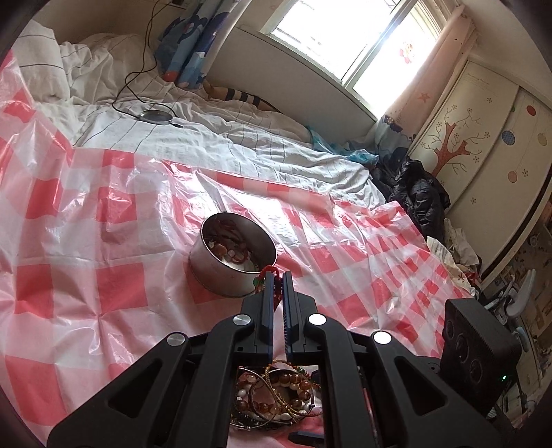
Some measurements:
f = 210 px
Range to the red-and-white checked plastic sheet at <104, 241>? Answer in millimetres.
It's about 179 mm away.
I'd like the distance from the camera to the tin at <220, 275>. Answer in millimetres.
That's 212 mm.
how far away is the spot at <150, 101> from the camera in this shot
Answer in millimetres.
Looks like 517 mm.
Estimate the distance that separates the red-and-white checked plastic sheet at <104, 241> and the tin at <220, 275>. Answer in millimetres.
Roughly 141 mm in a straight line.
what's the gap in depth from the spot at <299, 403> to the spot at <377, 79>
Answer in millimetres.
The spot at <377, 79> is 986 mm farther back.
